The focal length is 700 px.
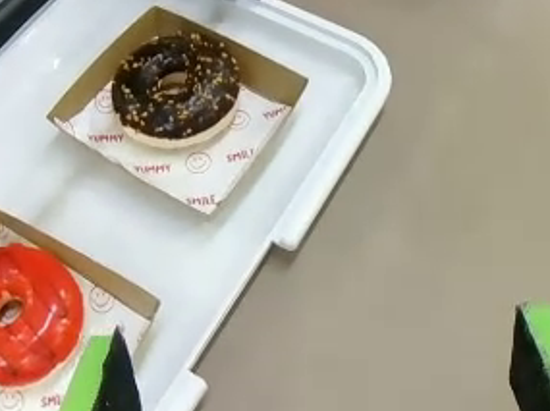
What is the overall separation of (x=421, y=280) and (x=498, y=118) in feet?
0.499

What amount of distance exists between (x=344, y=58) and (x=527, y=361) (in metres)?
0.410

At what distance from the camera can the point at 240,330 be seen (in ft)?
1.457

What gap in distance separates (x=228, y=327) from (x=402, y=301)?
4.49 inches

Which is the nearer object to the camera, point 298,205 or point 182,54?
point 298,205

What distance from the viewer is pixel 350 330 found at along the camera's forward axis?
0.445 m

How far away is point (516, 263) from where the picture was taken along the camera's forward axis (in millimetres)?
467

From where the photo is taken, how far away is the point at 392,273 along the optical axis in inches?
18.25

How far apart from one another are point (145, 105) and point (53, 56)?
114 mm

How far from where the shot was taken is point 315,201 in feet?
1.492

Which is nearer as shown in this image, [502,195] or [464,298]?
[464,298]

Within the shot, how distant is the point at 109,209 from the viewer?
0.474 m

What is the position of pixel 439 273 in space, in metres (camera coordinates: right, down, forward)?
(0.110, 0.047, 0.463)

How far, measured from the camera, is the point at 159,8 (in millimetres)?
518

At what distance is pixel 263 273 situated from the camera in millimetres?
462

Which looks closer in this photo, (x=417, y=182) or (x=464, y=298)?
(x=464, y=298)

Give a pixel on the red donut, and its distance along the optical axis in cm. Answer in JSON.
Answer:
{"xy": [12, 311], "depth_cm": 41.4}

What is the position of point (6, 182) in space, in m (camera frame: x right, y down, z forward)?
(-0.194, -0.013, 0.482)
